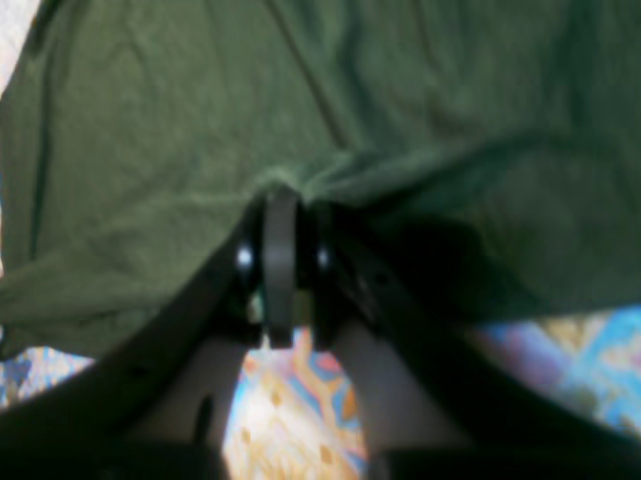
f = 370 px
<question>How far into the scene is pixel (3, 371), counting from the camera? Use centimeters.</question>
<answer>45.6</answer>
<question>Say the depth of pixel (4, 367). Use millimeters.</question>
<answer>452</answer>
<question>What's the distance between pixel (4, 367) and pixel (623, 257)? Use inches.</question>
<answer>24.9</answer>
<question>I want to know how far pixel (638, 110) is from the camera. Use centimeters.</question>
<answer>10.1</answer>
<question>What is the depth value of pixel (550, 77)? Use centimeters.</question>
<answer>11.2</answer>
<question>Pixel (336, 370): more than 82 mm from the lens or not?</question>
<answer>Yes</answer>
